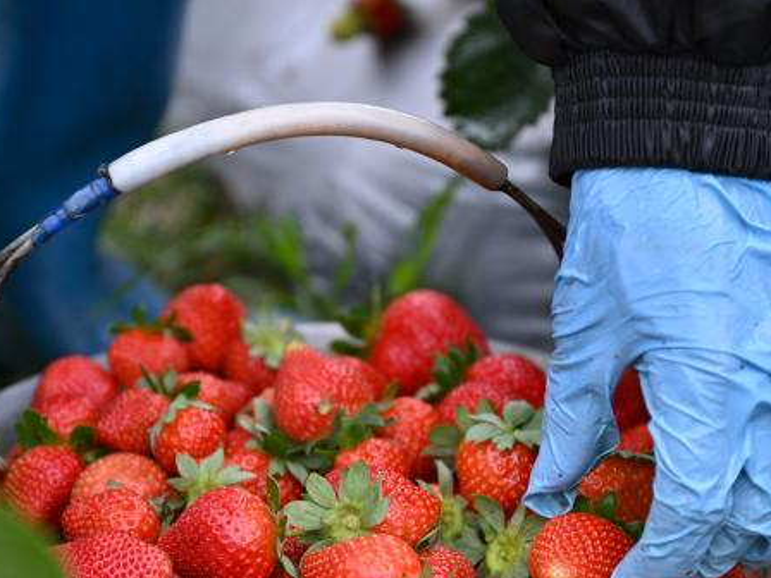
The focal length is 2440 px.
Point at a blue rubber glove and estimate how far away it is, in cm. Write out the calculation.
Pixel: (706, 374)
Opposite edges: (682, 172), (727, 570)
Size in pixels = √((727 - 682)² + (570 - 172)²) = 401 px
Real size ≈ 13.7 cm
Depth = focal length × real size / size in pixels = 2440 × 13.7 / 401 = 83.4 cm
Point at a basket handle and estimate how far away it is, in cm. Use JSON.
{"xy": [181, 157], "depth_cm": 81.8}
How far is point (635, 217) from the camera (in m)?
0.830
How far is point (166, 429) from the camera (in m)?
0.938
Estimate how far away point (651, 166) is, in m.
0.833
